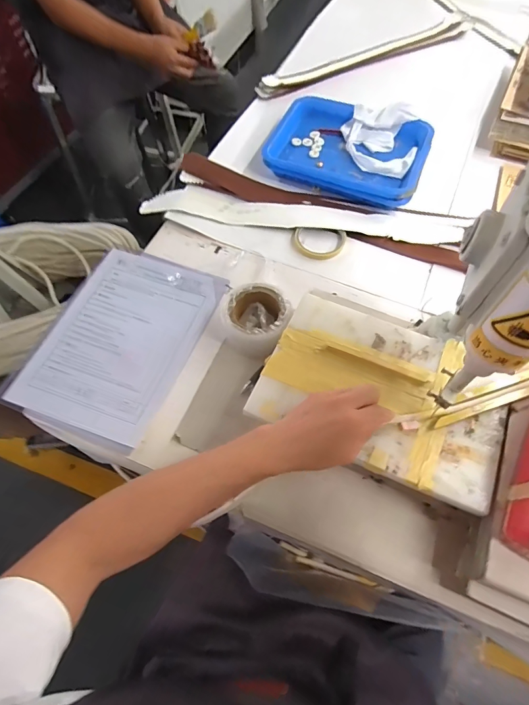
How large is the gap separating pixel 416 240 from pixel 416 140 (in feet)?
0.725

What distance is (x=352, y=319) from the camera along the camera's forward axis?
1.711ft

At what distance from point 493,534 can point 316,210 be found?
1.853 feet

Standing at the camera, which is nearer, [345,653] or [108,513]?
[108,513]

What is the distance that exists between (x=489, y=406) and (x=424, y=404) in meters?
0.079

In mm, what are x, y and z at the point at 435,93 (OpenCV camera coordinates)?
(379, -567, 879)

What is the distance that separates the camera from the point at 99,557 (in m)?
0.340

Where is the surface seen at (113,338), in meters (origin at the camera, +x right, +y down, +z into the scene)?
(-0.222, -0.019, 0.572)

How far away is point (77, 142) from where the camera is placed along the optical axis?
1.431m

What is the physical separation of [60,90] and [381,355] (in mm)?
1210

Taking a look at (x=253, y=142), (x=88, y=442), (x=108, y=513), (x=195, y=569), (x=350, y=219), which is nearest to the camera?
(x=108, y=513)

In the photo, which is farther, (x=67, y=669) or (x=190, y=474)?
(x=67, y=669)

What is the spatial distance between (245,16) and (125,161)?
1357mm

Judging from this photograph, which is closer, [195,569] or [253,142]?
[195,569]

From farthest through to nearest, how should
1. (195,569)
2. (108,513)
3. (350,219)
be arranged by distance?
(350,219) > (195,569) > (108,513)

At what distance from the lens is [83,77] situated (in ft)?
3.639

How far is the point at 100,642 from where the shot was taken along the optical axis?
0.474 meters

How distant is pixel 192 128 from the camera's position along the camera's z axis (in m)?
1.714

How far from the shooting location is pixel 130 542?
1.158 ft

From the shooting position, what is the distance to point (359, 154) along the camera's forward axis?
721 millimetres

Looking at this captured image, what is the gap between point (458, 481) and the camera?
1.342 ft

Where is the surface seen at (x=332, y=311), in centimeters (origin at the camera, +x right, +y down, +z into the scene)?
(9.4, -5.5, 52.6)

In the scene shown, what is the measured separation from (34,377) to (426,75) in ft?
3.359
